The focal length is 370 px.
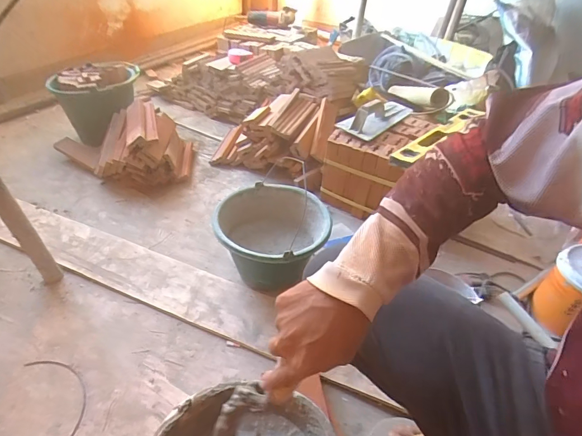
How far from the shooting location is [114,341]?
2.585ft

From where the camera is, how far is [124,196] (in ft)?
3.876

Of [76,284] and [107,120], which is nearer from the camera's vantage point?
[76,284]

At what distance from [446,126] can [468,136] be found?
75.8cm

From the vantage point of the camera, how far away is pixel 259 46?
165.5 cm

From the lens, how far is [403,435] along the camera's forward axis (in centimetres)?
66.0

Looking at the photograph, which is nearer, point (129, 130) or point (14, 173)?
point (129, 130)

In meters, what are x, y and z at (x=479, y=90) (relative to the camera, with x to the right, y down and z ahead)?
(0.734, -0.500, 1.527)

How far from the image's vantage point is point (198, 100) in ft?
5.308

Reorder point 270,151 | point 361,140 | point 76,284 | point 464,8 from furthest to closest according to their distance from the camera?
point 464,8, point 270,151, point 361,140, point 76,284

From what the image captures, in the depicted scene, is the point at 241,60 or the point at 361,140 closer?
the point at 361,140

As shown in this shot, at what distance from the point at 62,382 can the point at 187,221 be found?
0.528 m

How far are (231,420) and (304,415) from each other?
18.4cm

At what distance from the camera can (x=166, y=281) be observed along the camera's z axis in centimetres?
91.8

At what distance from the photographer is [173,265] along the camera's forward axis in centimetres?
95.8

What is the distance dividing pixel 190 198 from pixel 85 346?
1.810ft

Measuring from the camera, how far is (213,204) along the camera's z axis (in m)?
1.186

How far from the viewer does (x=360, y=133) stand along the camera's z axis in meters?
1.057

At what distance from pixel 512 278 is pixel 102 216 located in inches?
45.75

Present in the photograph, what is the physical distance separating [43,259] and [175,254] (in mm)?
312

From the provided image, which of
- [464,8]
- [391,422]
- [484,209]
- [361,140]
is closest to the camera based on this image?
[484,209]

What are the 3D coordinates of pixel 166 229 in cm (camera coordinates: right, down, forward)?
(-36.9, 3.5, 107.8)

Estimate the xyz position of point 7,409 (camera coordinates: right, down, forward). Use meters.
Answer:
(-0.535, 0.361, 0.660)
